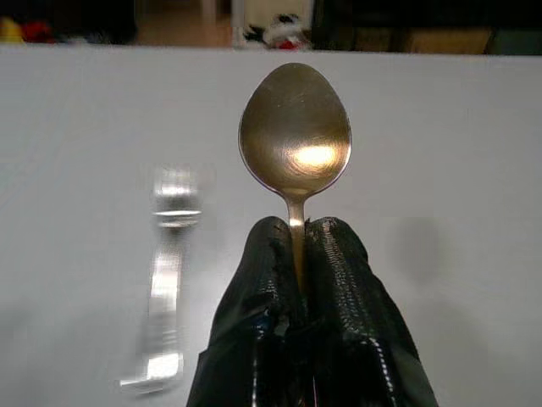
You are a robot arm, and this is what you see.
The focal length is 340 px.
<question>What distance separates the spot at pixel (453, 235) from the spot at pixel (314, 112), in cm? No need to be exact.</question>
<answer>It comes to 20 centimeters.</answer>
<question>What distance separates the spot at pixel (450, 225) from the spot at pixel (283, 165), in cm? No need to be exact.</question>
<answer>It comes to 21 centimeters.</answer>
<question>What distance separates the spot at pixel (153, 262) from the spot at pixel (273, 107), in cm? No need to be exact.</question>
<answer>It comes to 15 centimeters.</answer>
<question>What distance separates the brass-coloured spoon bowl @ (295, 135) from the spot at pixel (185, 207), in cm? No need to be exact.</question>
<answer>It comes to 14 centimeters.</answer>
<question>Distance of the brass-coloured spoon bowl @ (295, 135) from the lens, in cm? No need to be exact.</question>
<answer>Close to 13 centimeters.</answer>
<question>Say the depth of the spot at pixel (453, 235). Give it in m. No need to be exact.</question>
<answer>0.27 meters.</answer>
